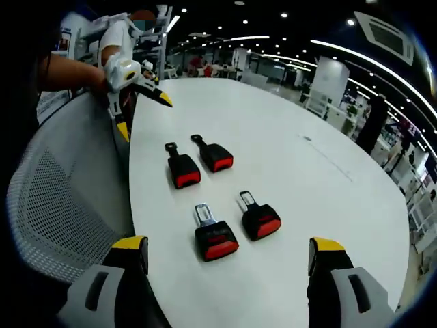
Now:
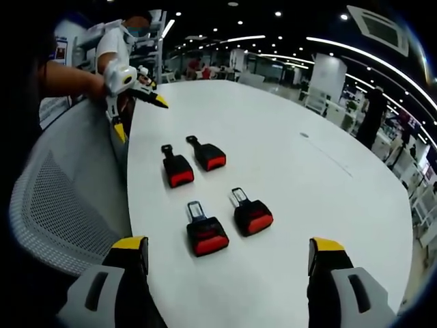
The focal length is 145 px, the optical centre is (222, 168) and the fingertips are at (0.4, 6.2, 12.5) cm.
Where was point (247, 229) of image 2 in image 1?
[256, 234]
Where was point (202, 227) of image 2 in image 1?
[211, 232]
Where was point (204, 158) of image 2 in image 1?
[210, 158]
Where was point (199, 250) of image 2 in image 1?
[208, 255]
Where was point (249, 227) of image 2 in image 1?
[258, 232]
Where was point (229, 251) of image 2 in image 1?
[238, 256]
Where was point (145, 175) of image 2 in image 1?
[149, 175]
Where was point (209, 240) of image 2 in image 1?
[219, 245]
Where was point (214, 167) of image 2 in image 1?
[221, 169]
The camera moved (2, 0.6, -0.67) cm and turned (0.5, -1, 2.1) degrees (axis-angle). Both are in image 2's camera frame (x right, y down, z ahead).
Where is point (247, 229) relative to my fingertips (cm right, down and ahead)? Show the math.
Same point in image 1: (256, 234)
Lens distortion: too large to triangulate
Depth by eye ≈ 20.2 cm
Right of the camera ≈ 3.7 cm
Down from the camera ≈ 9.2 cm
From the fingertips = (right, down, depth) − fingertips = (3.7, 9.2, 20.2) − (0.4, 6.2, 12.5) = (3.3, 3.0, 7.7) cm
Would the fingertips close on that exact spot? no
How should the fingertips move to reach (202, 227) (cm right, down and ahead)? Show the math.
Same point in image 1: (211, 232)
Lens distortion: too large to triangulate
Depth by eye ≈ 18.9 cm
Right of the camera ≈ -2.8 cm
Down from the camera ≈ 8.2 cm
From the fingertips = (right, down, depth) − fingertips = (-2.8, 8.2, 18.9) − (0.4, 6.2, 12.5) = (-3.2, 2.0, 6.4) cm
Would the fingertips close on that exact spot? no
